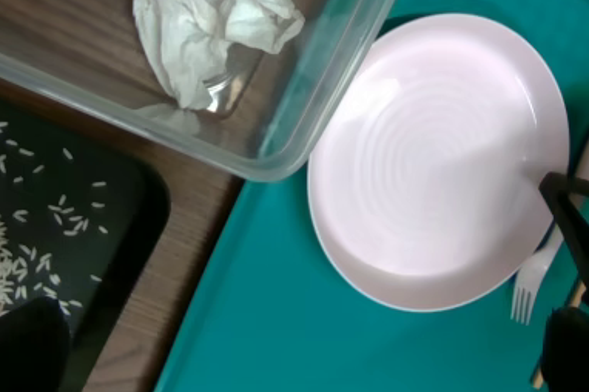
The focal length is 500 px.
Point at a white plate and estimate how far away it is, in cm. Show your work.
Position in the image: (444, 141)
Edge pixels: (370, 297), (516, 34)
Span in the image = sqrt((516 - 370)**2 + (297 - 34)**2) = 301 px
Physical span ~ 19.3 cm
Distance = focal length * physical span / span in the image = 500 * 19.3 / 301 = 32.1 cm
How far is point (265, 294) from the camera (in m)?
0.308
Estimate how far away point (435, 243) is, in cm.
33.8
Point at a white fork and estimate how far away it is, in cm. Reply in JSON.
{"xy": [532, 270], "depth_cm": 36.3}
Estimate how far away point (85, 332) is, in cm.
27.3
